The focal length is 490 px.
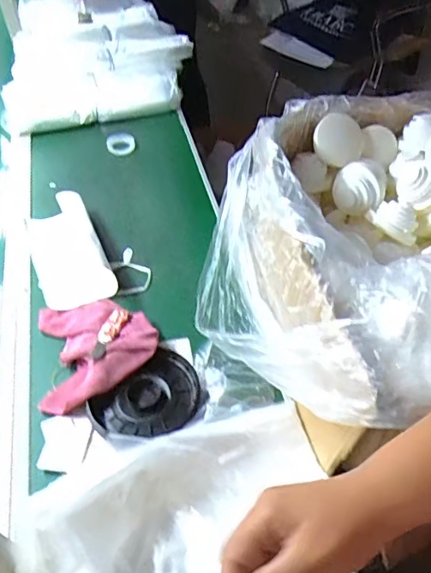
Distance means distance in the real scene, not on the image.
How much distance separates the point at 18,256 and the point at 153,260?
0.223 m

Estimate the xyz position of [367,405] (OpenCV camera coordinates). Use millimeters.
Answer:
(142, 112, 451)

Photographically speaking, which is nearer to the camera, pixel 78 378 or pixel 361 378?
pixel 361 378

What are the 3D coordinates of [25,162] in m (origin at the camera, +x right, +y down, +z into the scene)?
(-0.391, -0.256, 1.039)

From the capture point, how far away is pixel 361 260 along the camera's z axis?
1.899 feet

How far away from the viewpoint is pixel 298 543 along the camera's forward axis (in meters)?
0.275

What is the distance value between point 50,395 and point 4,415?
2.42 inches

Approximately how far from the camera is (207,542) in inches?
20.51

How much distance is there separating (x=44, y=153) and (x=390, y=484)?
0.975 meters

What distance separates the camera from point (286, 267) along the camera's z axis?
61.4 cm

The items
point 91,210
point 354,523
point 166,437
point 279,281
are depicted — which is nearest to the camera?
point 354,523

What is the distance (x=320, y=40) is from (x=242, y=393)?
1854 millimetres

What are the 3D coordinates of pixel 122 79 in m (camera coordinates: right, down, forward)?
(-0.217, -0.481, 1.181)

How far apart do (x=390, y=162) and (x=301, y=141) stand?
17.7 cm

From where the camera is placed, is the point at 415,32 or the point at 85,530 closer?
the point at 85,530

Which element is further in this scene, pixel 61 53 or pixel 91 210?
pixel 61 53

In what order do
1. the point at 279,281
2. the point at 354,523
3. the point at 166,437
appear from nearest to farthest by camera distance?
the point at 354,523, the point at 166,437, the point at 279,281

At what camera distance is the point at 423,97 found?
2.929ft

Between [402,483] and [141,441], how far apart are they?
0.302 m

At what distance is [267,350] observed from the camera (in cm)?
56.8

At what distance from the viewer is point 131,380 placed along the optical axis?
0.659 m

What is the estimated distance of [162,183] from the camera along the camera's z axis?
0.987 m

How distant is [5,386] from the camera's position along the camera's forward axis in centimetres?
66.9
